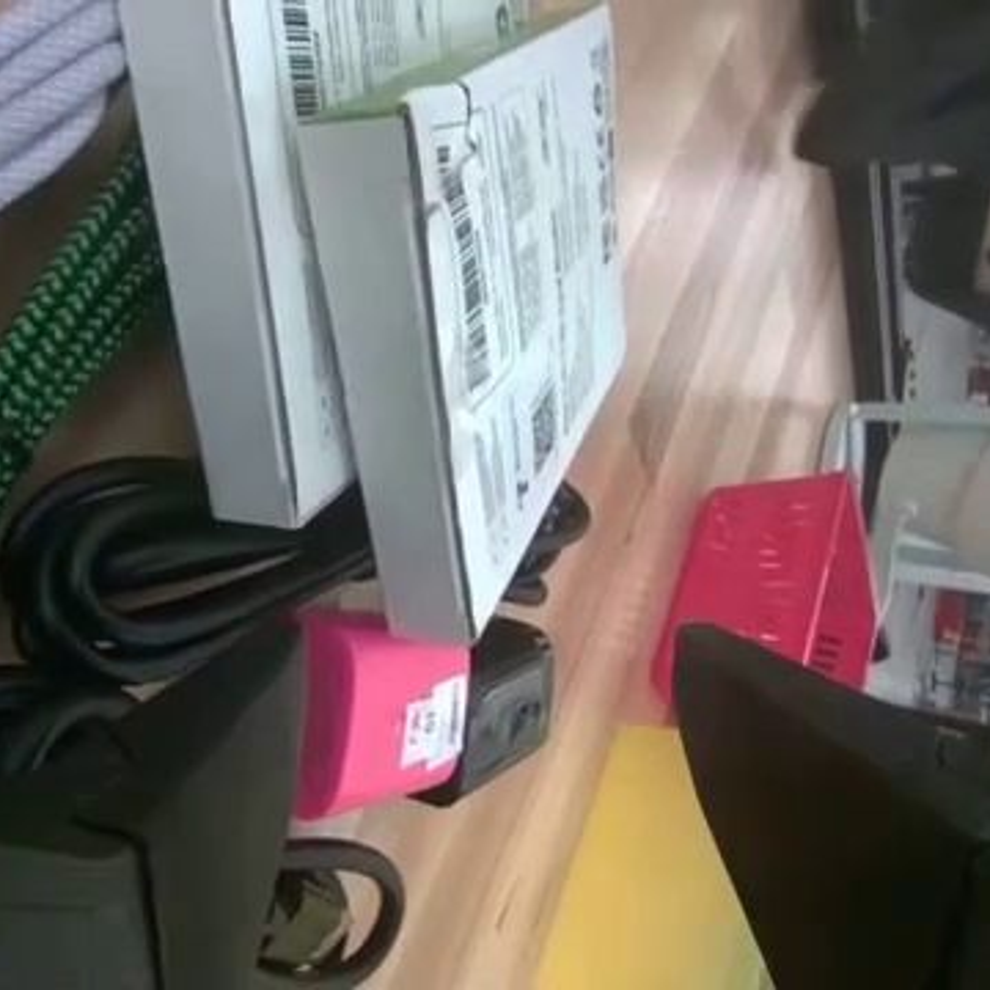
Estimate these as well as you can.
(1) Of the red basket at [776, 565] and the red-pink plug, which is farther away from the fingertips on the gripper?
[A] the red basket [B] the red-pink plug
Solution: A
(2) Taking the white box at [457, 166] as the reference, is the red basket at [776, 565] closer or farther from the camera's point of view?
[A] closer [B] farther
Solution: B
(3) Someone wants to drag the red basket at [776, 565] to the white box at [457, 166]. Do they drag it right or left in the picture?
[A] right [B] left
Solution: B
